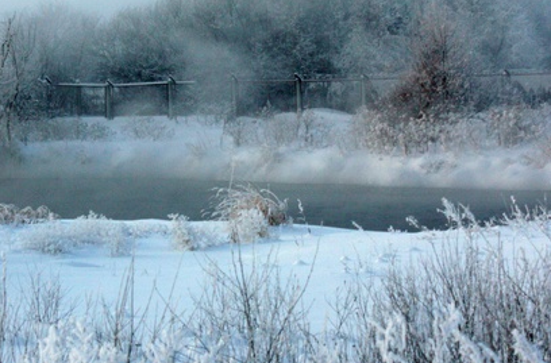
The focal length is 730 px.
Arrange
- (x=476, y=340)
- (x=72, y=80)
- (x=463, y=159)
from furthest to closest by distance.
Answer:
(x=72, y=80) > (x=463, y=159) > (x=476, y=340)

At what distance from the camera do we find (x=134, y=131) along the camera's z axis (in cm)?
2904

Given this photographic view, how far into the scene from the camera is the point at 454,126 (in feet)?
79.1

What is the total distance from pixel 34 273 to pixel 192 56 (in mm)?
31051

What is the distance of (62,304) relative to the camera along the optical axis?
22.6 ft

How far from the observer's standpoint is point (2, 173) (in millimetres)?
25712

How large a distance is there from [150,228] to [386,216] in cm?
674

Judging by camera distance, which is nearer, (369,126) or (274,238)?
(274,238)

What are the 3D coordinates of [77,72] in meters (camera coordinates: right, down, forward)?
(-10.62, -5.89, 38.28)

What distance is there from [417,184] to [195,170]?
7.89m

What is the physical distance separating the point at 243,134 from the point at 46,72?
444 inches

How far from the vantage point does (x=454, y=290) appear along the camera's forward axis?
5.03 m

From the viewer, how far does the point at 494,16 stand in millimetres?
41131

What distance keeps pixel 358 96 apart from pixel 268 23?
10.9 metres

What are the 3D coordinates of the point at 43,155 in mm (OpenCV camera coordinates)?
(-8651, -950, 26577)

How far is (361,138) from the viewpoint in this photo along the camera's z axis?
24984 millimetres

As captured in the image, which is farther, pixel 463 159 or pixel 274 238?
pixel 463 159

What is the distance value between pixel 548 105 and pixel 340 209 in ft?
37.5

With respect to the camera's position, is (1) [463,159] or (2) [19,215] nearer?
(2) [19,215]

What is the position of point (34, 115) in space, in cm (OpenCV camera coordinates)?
(-934, -256, 2749)

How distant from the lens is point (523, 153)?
22.7 metres

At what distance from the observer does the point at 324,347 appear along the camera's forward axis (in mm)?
3326

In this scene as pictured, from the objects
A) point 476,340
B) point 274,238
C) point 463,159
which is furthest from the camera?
point 463,159
